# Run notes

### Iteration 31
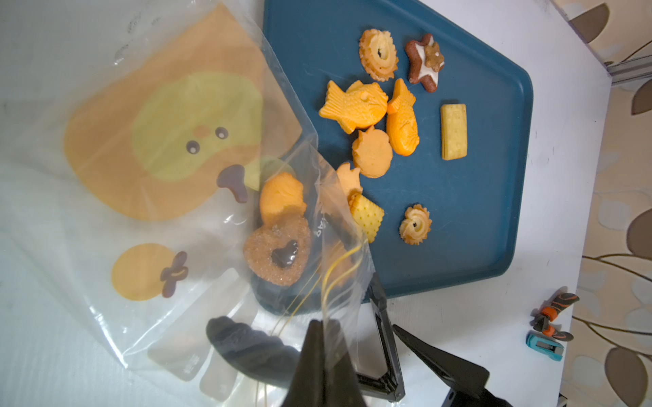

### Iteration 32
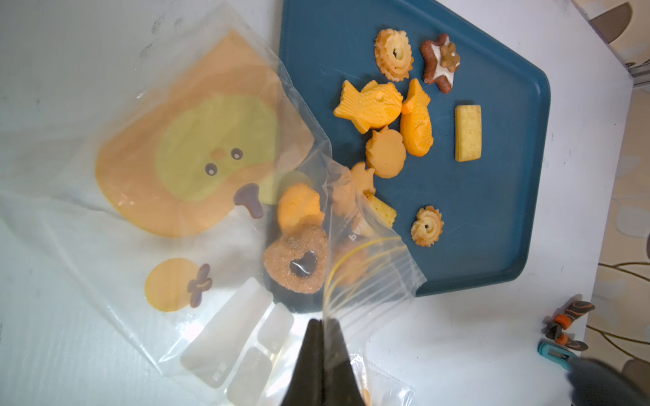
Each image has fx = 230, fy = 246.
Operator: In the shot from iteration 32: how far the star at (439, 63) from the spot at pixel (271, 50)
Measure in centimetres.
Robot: 15.7
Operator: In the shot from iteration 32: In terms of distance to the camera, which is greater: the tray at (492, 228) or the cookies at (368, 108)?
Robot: tray
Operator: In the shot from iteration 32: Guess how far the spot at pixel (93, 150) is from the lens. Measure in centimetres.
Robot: 12.9
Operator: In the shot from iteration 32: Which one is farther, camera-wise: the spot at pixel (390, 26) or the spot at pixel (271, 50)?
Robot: spot at pixel (390, 26)
